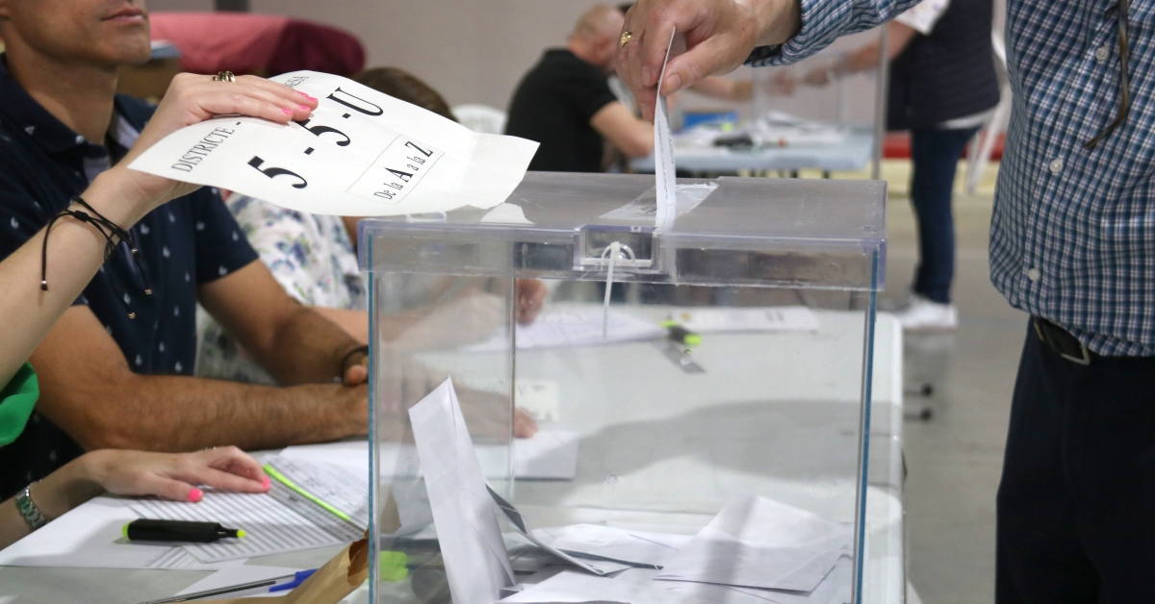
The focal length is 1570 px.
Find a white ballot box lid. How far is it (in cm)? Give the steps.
Pixel: (649, 241)
Edges: (363, 237), (885, 232)
Size in the image = √((885 - 363)² + (237 - 232)²) = 522 px
True size ≈ 40.0 cm
Distance = focal length × true size / size in the image = 1570 × 40.0 / 522 = 120.3 cm
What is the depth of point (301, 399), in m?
1.772
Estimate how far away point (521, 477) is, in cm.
141.4
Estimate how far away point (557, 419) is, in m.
1.418
